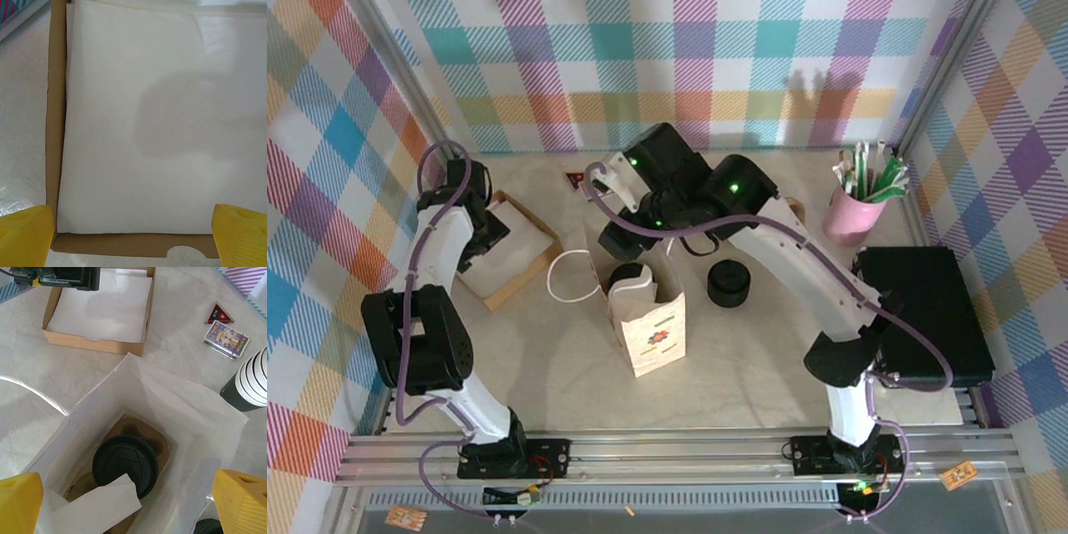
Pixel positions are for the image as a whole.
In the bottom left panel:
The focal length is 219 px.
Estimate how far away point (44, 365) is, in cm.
47.3
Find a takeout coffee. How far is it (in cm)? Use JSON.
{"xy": [126, 465], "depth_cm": 27.9}
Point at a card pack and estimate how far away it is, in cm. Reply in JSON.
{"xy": [226, 338], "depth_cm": 48.2}
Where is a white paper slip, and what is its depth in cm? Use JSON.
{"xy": [98, 503], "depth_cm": 23.9}
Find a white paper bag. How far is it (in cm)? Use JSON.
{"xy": [193, 428], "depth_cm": 25.4}
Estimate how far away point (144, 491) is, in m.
0.275
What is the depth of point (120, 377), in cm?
21.5
